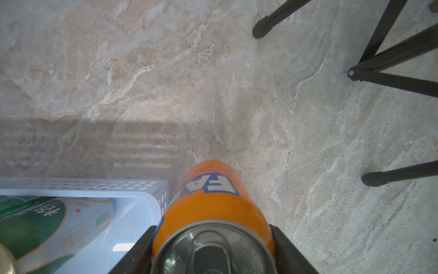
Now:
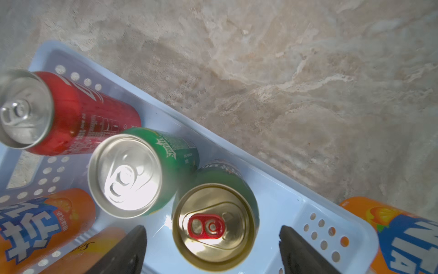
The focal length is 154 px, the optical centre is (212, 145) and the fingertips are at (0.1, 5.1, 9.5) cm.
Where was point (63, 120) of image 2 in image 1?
out of view
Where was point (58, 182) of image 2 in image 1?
out of view
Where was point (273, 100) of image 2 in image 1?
[103, 116]
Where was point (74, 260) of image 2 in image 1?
out of view
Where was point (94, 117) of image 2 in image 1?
out of view
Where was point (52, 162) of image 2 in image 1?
out of view
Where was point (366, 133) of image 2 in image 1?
[185, 102]
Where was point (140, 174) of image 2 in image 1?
out of view
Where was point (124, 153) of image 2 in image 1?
out of view
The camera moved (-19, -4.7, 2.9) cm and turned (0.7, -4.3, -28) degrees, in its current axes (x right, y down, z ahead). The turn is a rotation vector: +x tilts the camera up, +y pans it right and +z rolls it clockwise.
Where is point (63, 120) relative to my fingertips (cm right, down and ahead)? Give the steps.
Same point in image 1: out of view, so can't triangulate
Depth ≈ 11.8 cm
Right of the camera = (x - centre x) · depth / focal length = (63 - 212) · 11.8 / 154 = -11.4 cm
Down from the camera = (y - centre y) · depth / focal length = (120 - 145) · 11.8 / 154 = -1.9 cm
From the fingertips = (right, down, depth) - fingertips = (-11.4, -1.9, 11.8) - (0.1, 5.1, 9.5) = (-11.5, -7.0, 2.3) cm
Between the fingers? no
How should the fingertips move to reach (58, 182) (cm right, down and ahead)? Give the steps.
Same point in image 1: out of view, so can't triangulate
Depth ≈ 22.0 cm
Right of the camera ≈ -22.1 cm
Down from the camera ≈ 4.9 cm
From the fingertips = (right, down, depth) - fingertips = (-22.1, 4.9, 22.0) - (0.1, 5.1, 9.5) = (-22.2, -0.2, 12.5) cm
Between the fingers? no
